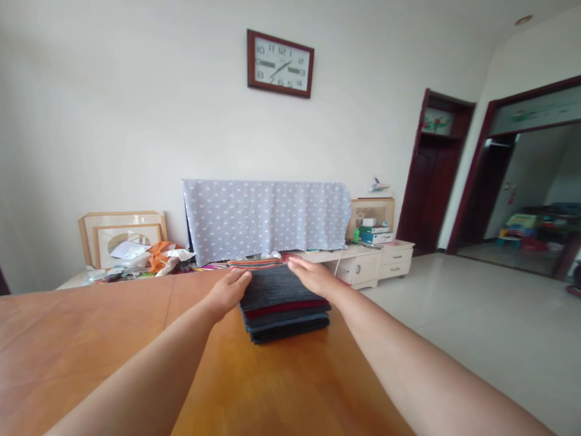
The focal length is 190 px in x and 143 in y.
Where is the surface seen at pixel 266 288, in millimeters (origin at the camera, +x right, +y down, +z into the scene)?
(-53, 205, 409)

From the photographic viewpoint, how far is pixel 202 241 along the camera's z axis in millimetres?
1210

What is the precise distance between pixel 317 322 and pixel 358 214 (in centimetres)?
196.6

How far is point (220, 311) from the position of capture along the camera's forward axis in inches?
11.83

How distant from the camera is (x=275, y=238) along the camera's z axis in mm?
1513

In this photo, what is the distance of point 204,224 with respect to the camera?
3.958 ft

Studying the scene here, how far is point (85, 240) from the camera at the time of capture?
1.148m

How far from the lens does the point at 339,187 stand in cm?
172.9

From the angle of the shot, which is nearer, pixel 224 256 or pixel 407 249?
pixel 224 256

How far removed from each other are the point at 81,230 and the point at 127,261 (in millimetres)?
502

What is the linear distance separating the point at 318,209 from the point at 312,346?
52.53 inches

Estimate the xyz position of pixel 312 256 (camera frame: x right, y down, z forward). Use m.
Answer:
(0.181, 0.424, 1.645)

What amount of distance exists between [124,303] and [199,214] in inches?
31.05

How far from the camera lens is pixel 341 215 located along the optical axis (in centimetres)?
178.6

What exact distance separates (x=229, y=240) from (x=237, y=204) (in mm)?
339

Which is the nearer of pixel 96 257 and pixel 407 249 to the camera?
pixel 96 257

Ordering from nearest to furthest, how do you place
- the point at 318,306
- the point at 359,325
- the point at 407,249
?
the point at 359,325, the point at 318,306, the point at 407,249

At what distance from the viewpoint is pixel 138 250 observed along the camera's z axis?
1.145 metres

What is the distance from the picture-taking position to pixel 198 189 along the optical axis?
1.150 metres

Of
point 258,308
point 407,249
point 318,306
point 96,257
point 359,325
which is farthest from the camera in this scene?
point 407,249

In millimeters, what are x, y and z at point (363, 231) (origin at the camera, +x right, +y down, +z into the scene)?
(745, 183, 2145)

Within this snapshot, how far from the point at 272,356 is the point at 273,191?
1207 millimetres

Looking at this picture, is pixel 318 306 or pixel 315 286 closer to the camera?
pixel 315 286
